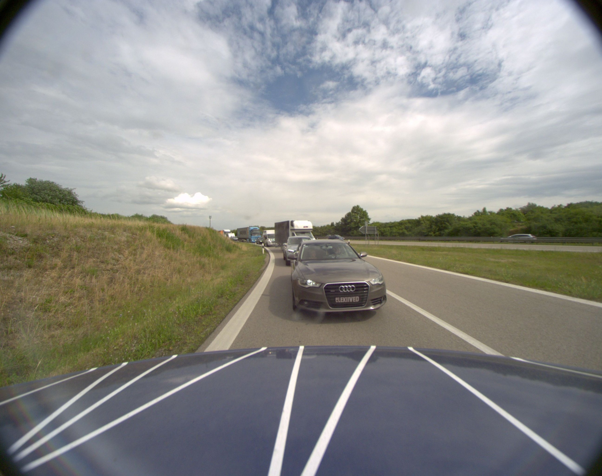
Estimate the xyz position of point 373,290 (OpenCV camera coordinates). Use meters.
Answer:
(1.32, 0.92, 3.89)

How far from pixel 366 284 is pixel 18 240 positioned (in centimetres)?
961

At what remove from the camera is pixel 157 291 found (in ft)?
24.8

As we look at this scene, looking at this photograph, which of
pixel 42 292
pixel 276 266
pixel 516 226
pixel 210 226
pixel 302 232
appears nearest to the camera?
pixel 42 292

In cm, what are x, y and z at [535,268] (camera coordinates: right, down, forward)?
(1295, 157, 1172)

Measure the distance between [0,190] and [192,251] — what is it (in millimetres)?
47079

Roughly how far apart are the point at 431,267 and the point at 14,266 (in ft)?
45.4

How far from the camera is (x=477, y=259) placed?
591 inches

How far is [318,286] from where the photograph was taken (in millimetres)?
3774

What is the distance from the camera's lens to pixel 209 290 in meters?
6.83

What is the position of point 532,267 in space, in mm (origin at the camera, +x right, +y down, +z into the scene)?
(12953, 1521, 11890)

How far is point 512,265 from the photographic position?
1264 centimetres

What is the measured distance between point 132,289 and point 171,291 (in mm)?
1134

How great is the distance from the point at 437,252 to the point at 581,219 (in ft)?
128

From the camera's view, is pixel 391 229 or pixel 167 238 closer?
pixel 167 238

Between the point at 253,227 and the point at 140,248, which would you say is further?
the point at 253,227

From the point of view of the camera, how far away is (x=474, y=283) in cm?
687

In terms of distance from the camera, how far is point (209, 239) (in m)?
20.7

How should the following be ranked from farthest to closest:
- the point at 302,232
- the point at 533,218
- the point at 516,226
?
the point at 516,226 > the point at 533,218 > the point at 302,232

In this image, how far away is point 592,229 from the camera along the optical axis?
3447cm

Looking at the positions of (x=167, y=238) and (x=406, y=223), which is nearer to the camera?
(x=167, y=238)

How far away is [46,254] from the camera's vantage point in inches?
235

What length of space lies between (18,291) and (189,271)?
564cm
